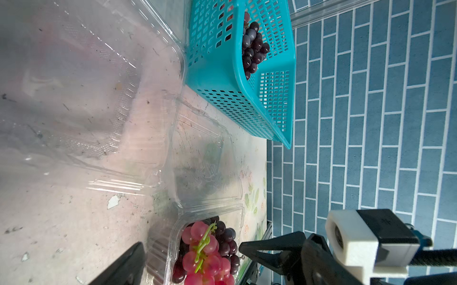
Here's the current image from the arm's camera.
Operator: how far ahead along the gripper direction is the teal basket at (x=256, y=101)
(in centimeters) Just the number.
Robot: 12.9
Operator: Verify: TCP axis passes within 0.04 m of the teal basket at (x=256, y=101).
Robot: No.
